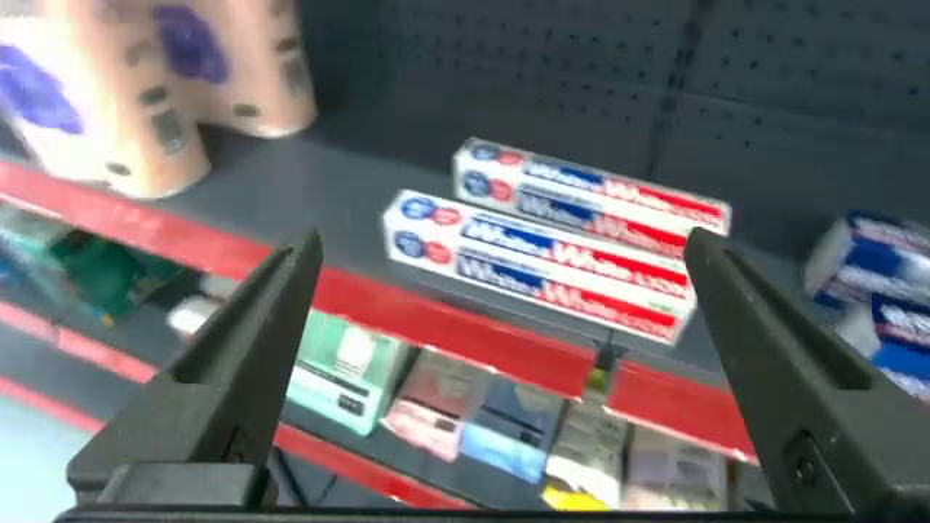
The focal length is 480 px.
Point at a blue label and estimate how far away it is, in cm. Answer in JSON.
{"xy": [409, 241], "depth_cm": 35.0}
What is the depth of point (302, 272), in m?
0.12
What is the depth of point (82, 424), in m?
1.11
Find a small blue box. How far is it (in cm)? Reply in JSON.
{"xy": [509, 435], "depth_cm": 65.9}
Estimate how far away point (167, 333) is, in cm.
82.3
